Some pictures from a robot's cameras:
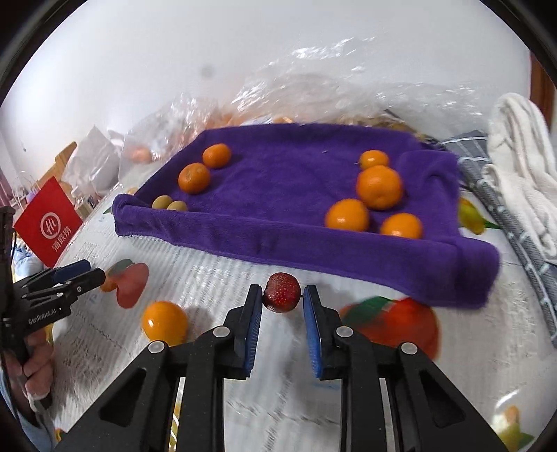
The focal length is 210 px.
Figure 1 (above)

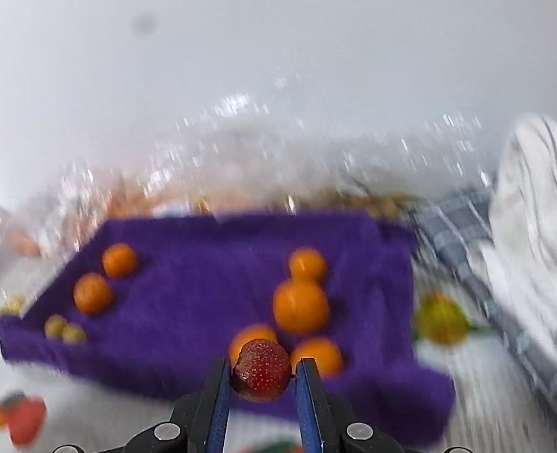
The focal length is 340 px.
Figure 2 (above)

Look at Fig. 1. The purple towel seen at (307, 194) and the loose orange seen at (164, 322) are 17 cm apart.
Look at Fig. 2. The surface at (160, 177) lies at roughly 42 cm from the camera.
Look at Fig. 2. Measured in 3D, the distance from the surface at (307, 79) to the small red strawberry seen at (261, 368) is 39 cm.
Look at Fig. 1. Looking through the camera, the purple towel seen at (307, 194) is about 22 cm away.
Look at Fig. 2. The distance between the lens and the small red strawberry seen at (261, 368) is 11 cm.
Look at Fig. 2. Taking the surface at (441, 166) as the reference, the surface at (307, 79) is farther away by 10 cm.
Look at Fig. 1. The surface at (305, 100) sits 29 cm from the camera.
